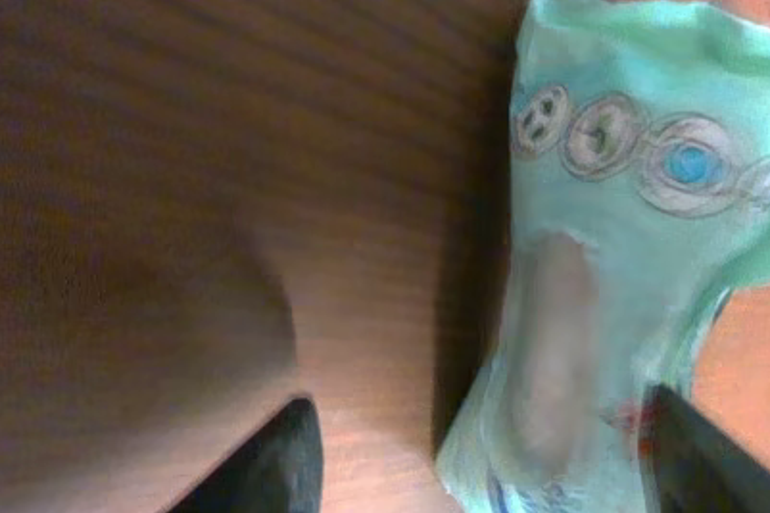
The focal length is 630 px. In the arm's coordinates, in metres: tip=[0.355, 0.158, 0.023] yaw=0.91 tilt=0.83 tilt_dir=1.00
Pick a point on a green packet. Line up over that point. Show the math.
Green packet: at (721, 166)
Going straight down, the gripper lands at: (343, 365)
Gap right in the image ~ 0.040 m
Gap up in the image ~ 0.040 m
Image right, in the arm's axes = (cos(yaw), sin(yaw)) = (cos(0.91), sin(0.91)) = (0.614, 0.790)
Image up, in the arm's axes = (-sin(yaw), cos(yaw)) = (-0.790, 0.614)
Move = gap right * image right + gap up * image up = 0.040 * (0.614, 0.790) + 0.040 * (-0.790, 0.614) = (-0.007, 0.056) m
Goal = tip + move = (0.355, 0.158) + (-0.007, 0.056) = (0.348, 0.214) m
Length of the move = sqrt((-0.007)**2 + 0.056**2) = 0.056 m
Lined up before the move (within 0.02 m)? 0.056 >= 0.02, so no
